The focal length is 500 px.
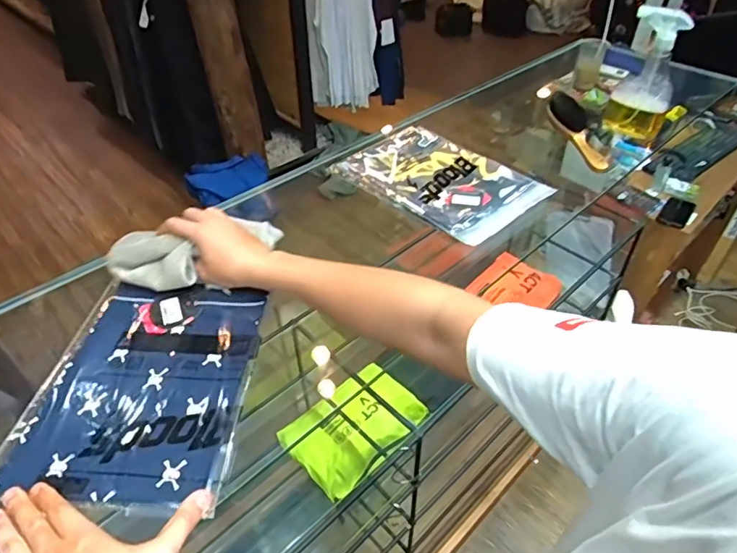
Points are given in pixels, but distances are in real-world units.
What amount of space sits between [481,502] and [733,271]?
1.730 meters

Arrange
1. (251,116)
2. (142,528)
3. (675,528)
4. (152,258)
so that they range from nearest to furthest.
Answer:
1. (675,528)
2. (142,528)
3. (152,258)
4. (251,116)

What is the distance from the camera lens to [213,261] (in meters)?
0.602

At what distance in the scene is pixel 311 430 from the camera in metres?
1.120

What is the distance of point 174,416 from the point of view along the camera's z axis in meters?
0.503

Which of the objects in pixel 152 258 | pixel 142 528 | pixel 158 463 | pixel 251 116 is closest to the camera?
pixel 142 528

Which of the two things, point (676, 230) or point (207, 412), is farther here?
point (676, 230)

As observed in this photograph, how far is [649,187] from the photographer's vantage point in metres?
1.500

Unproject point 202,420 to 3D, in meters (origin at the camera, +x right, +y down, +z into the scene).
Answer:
(-0.163, 0.141, 0.498)

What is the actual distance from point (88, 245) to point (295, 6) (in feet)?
5.211

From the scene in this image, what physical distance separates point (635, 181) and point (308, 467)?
3.990ft

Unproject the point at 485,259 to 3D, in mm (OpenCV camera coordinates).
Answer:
(373, -54, 1601)

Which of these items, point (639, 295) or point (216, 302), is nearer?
point (216, 302)

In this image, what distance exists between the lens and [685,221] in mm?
1383

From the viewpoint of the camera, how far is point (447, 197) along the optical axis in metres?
0.779

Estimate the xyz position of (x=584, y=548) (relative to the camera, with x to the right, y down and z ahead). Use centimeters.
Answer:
(13.2, 16.6, 30.6)

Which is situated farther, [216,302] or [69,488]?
[216,302]

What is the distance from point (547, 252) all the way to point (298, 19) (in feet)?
5.855

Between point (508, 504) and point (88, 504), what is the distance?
53.56 inches

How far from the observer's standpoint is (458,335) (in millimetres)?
429

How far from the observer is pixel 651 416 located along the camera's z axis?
0.268 m

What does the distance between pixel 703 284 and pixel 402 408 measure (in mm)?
1748

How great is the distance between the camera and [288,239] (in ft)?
9.273
